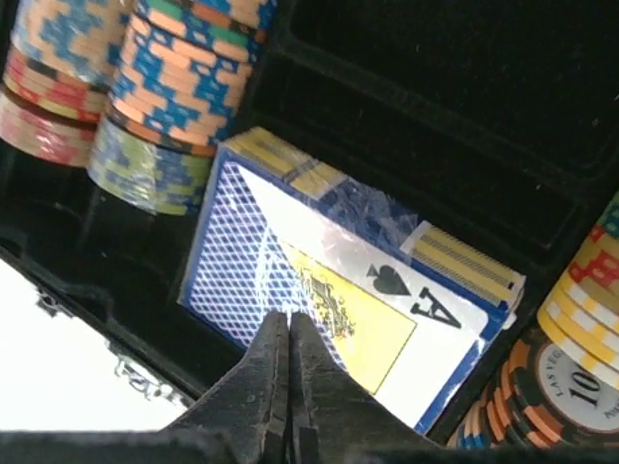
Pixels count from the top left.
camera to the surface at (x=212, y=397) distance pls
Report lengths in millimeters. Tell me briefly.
From the viewpoint of this photo, the surface at (x=212, y=397) is 89 mm away.
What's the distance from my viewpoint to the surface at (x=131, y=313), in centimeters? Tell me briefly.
Looking through the camera, the surface at (x=131, y=313) is about 19.8 cm away.
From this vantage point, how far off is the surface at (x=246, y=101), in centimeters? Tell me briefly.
From the viewpoint of this photo, the surface at (x=246, y=101) is 17.9 cm away.
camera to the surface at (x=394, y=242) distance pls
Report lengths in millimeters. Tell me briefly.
The camera is separated from the surface at (x=394, y=242) by 153 mm.
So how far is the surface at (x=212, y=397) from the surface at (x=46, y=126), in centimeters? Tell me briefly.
The distance of the surface at (x=212, y=397) from the surface at (x=46, y=126) is about 13.6 cm.
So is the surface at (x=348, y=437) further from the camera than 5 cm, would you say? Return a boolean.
true
